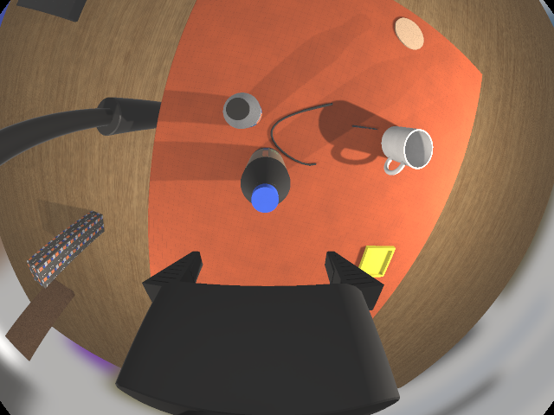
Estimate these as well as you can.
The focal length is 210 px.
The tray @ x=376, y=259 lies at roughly 525 mm from the camera.
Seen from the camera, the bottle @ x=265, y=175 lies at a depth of 252 mm.
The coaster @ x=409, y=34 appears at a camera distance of 295 mm.
